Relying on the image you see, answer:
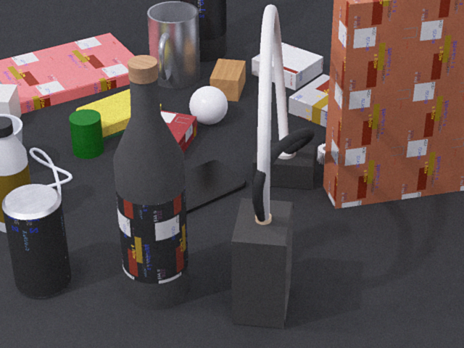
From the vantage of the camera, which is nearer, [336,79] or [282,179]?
[336,79]

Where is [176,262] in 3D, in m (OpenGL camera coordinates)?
(-0.062, -0.100, -1.084)

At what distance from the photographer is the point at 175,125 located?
1.388 metres

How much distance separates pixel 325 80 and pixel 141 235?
553 millimetres

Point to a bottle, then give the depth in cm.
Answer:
(151, 198), 102.1 cm

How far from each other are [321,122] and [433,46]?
307mm

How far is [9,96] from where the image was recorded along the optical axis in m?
1.417

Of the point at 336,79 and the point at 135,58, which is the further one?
the point at 336,79

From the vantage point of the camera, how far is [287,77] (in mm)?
1527

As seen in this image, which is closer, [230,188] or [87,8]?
[230,188]

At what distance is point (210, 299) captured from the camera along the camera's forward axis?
112.5cm

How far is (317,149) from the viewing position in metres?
1.354

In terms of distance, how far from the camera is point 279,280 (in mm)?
1043

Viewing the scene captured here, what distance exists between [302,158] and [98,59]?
0.455m

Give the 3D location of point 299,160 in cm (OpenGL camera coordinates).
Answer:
(9.1, 1.8, -129.2)

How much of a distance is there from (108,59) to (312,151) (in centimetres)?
44.0

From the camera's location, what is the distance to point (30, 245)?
1.080 metres

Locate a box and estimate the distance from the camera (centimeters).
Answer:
(294, 66), 153.4 centimeters

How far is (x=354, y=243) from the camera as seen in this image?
1.210 metres
